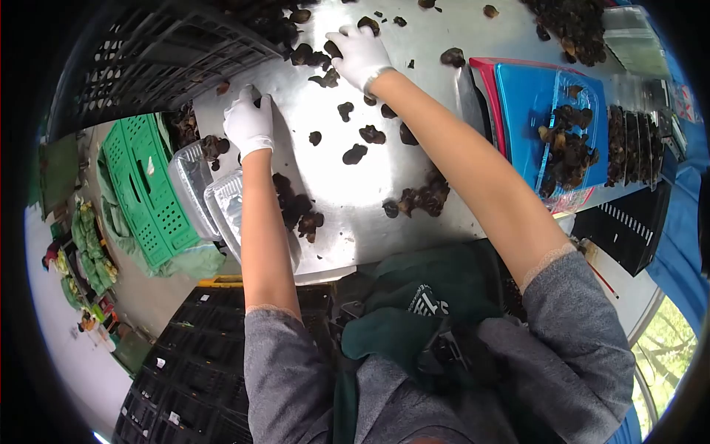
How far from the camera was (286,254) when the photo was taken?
306 mm

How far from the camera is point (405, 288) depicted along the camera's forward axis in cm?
37.1

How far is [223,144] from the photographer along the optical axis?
358mm

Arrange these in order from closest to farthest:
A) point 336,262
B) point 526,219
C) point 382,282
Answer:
1. point 526,219
2. point 382,282
3. point 336,262

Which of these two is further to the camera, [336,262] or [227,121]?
[336,262]

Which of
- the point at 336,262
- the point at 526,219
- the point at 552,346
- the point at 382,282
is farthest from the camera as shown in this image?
the point at 336,262

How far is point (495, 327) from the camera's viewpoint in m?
0.208

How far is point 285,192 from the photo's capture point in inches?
16.46

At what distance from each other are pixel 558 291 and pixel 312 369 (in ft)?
0.875

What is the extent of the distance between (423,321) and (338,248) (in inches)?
10.80

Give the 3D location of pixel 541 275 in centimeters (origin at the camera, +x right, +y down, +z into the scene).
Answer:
(15.3, 4.5, 15.8)

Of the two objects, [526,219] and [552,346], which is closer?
[552,346]

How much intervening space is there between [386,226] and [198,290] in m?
1.803

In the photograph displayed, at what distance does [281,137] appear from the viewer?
0.377 metres

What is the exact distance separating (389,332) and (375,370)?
0.051 metres

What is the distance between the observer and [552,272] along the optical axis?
14.9 cm

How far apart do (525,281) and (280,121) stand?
0.441 m

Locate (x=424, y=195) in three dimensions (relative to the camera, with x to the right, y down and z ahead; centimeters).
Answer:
(9.7, -5.4, 40.7)

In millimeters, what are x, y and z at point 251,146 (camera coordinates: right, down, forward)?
(-175, -115, 284)

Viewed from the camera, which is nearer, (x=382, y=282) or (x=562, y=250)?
(x=562, y=250)

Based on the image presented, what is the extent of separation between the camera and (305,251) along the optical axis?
47.3 centimetres

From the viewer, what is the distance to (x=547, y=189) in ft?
0.945

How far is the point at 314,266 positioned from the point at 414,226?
235mm
